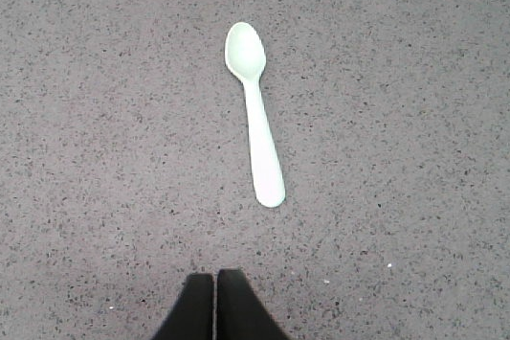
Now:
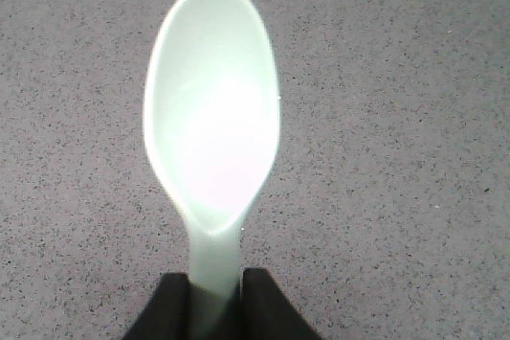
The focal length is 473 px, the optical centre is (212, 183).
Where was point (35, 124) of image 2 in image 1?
[13, 33]
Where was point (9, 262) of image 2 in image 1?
out of view
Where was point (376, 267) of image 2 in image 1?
[421, 166]
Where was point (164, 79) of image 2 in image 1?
moved
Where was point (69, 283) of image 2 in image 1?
[64, 203]
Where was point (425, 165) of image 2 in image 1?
[467, 53]
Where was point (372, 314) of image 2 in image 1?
[421, 217]
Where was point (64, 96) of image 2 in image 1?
[45, 2]
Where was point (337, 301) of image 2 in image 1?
[378, 205]
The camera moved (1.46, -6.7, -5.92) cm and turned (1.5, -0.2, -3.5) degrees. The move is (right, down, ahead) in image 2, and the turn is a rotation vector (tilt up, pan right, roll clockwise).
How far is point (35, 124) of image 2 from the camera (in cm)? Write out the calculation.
Same point in image 1: (13, 33)
Lens distortion: small
With the camera's turn undone = (13, 33) rotated by (-1.5, 0.2, 3.5) degrees = (26, 35)
Parallax in y = 35 - 124 = -89 px
Pixels from centre = 35 - 183 = -148 px
Depth = (focal length * move down - pixels from centre * move ahead) / parallax = (473 * (-6.7) - (-148) * (-5.92)) / (-89) = (-3169.1 - 876.16) / (-89) = -4045.26 / (-89) = 45.5 cm
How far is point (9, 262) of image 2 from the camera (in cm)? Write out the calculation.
Same point in image 1: out of view, so can't triangulate
Estimated depth: about 40.2 cm
